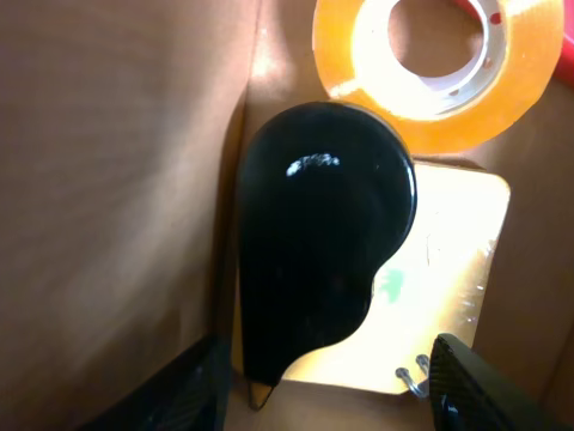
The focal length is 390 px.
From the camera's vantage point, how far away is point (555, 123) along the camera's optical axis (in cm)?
11.1

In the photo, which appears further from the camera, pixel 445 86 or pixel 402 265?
pixel 402 265

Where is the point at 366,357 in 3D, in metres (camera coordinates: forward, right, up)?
(0.128, 0.027, -0.048)

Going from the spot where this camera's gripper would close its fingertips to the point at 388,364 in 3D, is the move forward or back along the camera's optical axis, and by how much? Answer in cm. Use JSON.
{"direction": "forward", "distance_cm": 3.4}

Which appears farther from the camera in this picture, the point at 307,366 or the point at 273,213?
the point at 307,366

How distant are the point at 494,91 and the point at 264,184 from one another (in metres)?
0.059

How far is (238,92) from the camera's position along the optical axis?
0.373ft

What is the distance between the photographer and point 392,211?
0.306ft

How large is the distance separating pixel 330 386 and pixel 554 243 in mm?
94

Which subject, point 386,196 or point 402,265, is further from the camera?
point 402,265

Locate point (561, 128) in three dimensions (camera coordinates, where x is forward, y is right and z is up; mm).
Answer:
(111, 84, 27)

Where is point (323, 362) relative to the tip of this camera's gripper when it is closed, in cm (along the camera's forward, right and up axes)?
(3.6, 0.3, -1.6)

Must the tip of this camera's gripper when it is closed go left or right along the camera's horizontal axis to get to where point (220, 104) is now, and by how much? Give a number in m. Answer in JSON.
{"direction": "left", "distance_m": 0.026}

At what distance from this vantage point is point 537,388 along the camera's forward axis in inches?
5.34

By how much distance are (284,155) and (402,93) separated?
3.3 cm

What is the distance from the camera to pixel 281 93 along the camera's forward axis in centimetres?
12.1

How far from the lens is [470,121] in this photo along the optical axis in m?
0.090

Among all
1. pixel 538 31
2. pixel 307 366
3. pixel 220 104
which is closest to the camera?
pixel 538 31

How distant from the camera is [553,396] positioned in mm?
131

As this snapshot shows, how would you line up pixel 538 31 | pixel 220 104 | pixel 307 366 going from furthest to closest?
pixel 307 366
pixel 220 104
pixel 538 31

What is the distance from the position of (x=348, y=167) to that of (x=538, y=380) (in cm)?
11.6

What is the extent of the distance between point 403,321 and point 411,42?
8.5 centimetres

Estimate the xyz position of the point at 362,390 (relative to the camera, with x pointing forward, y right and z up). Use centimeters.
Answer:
(14.3, 2.9, -6.6)

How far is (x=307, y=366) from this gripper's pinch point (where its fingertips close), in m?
0.040

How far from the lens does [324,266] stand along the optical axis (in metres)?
0.101

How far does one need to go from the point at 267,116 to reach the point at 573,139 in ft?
0.314

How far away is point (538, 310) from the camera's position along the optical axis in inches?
5.03
